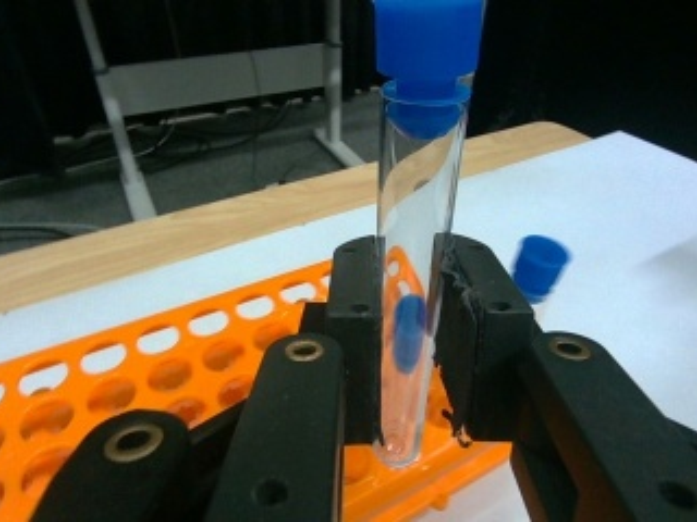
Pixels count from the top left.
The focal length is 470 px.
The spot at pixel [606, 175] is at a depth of 45 cm.
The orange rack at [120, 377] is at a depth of 20 cm.
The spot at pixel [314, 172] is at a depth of 173 cm.
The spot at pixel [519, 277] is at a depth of 15 cm.
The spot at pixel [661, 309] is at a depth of 30 cm.
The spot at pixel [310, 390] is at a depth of 6 cm.
